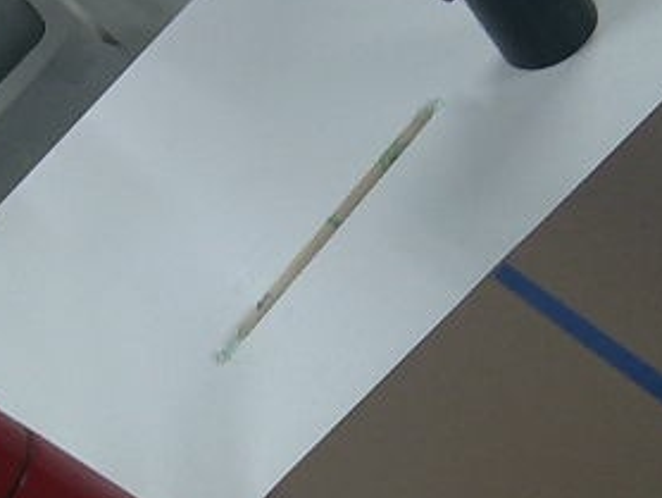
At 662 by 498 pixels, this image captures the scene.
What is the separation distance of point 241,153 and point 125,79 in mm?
212

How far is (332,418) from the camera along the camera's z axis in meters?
0.661

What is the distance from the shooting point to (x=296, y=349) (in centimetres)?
71.4

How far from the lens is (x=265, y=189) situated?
82.6 centimetres

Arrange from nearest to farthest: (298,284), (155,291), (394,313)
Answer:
(394,313) < (298,284) < (155,291)

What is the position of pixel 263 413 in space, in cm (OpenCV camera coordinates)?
(-4.3, 10.4, 69.6)

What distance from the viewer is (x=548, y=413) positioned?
1.592 feet

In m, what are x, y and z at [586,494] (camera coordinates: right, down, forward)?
(0.103, 0.100, 0.457)

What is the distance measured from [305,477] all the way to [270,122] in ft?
1.304

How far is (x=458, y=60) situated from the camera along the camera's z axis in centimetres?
79.0

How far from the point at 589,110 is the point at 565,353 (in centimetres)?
24.4

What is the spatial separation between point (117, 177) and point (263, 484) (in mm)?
378

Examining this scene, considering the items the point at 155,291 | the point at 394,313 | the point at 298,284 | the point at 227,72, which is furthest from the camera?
the point at 227,72

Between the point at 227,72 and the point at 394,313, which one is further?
the point at 227,72

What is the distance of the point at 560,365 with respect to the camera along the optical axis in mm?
496

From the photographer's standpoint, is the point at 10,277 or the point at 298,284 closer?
the point at 298,284

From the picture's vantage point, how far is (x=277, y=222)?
0.797 m

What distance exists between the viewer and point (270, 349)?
28.67 inches

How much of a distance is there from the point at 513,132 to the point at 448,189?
0.172 feet

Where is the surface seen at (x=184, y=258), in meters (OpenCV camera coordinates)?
(-0.111, 0.007, 0.832)

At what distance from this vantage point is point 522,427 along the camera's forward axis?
0.487 meters

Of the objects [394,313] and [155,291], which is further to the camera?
[155,291]

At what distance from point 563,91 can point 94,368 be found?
0.385 meters
